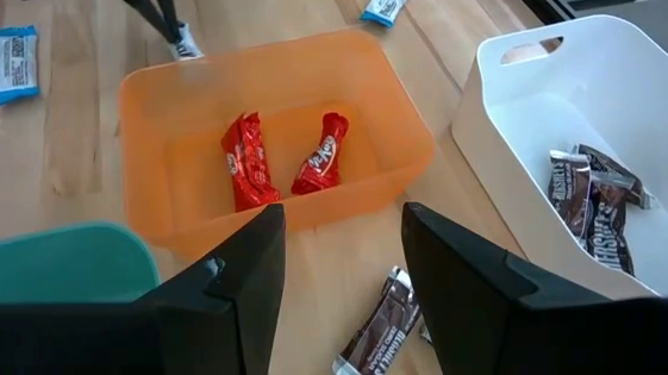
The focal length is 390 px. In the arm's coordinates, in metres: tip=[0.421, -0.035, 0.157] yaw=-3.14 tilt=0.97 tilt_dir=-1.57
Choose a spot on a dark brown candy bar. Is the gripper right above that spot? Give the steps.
Dark brown candy bar: at (364, 358)
Going straight down, the gripper lands at: (333, 334)
Offset right in the image ≈ 0.017 m
Offset up in the image ≈ -0.015 m
Image right, in the arm's axes = (cos(yaw), sin(yaw)) = (cos(-3.14), sin(-3.14)) = (-1.000, -0.002)
Image up, in the arm's axes = (-sin(yaw), cos(yaw)) = (0.002, -1.000)
Move = offset right × image right + offset up × image up = 0.017 × (-1.000, -0.002) + (-0.015) × (0.002, -1.000) = (-0.017, 0.015) m
New position = tip + move = (0.421, -0.035) + (-0.017, 0.015) = (0.404, -0.020) m
Distance to move = √((-0.017)² + 0.015²) = 0.023 m
Lined up (within 0.02 m)? 0.023 ≥ 0.02, so no
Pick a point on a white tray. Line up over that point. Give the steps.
White tray: at (606, 94)
Going straight down, the gripper lands at: (333, 334)
Offset right in the image ≈ 0.226 m
Offset up in the image ≈ 0.177 m
Image right, in the arm's axes = (cos(yaw), sin(yaw)) = (cos(-3.14), sin(-3.14)) = (-1.000, -0.002)
Image up, in the arm's axes = (-sin(yaw), cos(yaw)) = (0.002, -1.000)
Move = offset right × image right + offset up × image up = 0.226 × (-1.000, -0.002) + 0.177 × (0.002, -1.000) = (-0.226, -0.177) m
New position = tip + move = (0.421, -0.035) + (-0.226, -0.177) = (0.195, -0.212) m
Distance to move = √((-0.226)² + (-0.177)²) = 0.287 m
Lined up before moving (within 0.02 m)? 0.287 ≥ 0.02, so no
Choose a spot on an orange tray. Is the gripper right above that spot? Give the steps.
Orange tray: at (304, 77)
Going straight down, the gripper lands at: (333, 334)
Offset right in the image ≈ -0.023 m
Offset up in the image ≈ 0.183 m
Image right, in the arm's axes = (cos(yaw), sin(yaw)) = (cos(-3.14), sin(-3.14)) = (-1.000, -0.002)
Image up, in the arm's axes = (-sin(yaw), cos(yaw)) = (0.002, -1.000)
Move = offset right × image right + offset up × image up = -0.023 × (-1.000, -0.002) + 0.183 × (0.002, -1.000) = (0.023, -0.183) m
New position = tip + move = (0.421, -0.035) + (0.023, -0.183) = (0.444, -0.218) m
Distance to move = √(0.023² + (-0.183)²) = 0.184 m
Lined up (within 0.02 m)? 0.184 ≥ 0.02, so no
